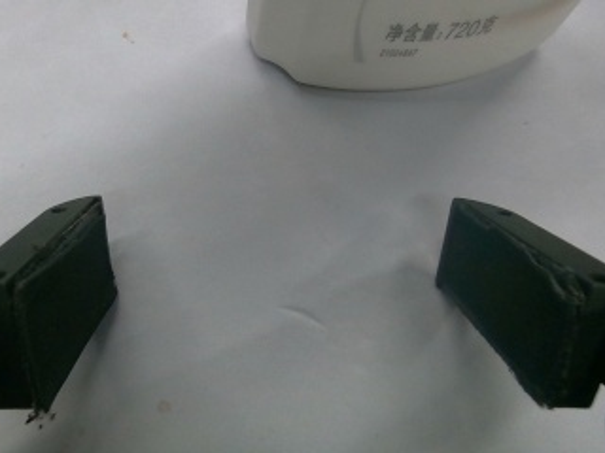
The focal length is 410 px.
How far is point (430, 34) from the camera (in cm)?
10.7
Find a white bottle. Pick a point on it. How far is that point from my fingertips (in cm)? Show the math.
Where the fingertips would meet: at (286, 234), depth ≈ 11.2 cm
White bottle: at (348, 44), depth ≈ 10.9 cm
Ahead = object depth - fingertip depth = 10.9 - 11.2 = -0.3 cm
Right of the fingertips ≈ 1.7 cm
Down from the fingertips ≈ -5.1 cm
Distance = sqrt(ahead^2 + right^2 + down^2) = sqrt((-0.3)^2 + 1.7^2 + (-5.1)^2) = 5.4 cm
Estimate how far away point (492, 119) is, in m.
0.12
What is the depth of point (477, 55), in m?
0.12
